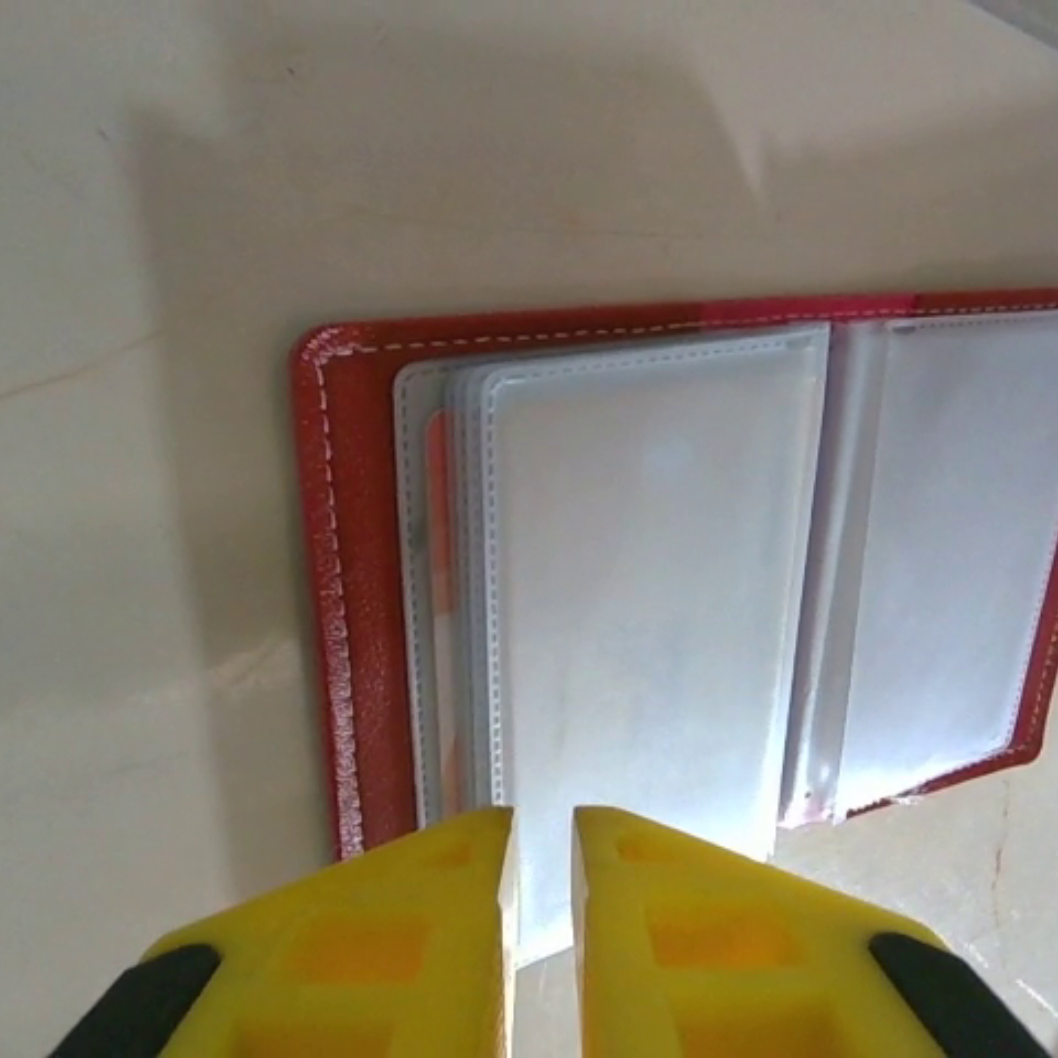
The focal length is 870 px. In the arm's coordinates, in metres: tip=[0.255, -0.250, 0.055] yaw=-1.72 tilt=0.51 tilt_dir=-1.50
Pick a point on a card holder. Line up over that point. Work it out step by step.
Card holder: at (336, 662)
Where the gripper would land: (439, 722)
Offset right in the image ≈ -0.012 m
Offset up in the image ≈ 0.011 m
Image right, in the arm's axes = (cos(yaw), sin(yaw)) = (cos(-1.72), sin(-1.72)) = (-0.149, -0.989)
Image up, in the arm's axes = (-sin(yaw), cos(yaw)) = (0.989, -0.149)
Move = offset right × image right + offset up × image up = -0.012 × (-0.149, -0.989) + 0.011 × (0.989, -0.149) = (0.013, 0.010) m
New position = tip + move = (0.255, -0.250) + (0.013, 0.010) = (0.268, -0.240) m
Distance to move = √(0.013² + 0.010²) = 0.016 m
Lined up before moving (within 0.02 m)? 0.016 < 0.02, so yes
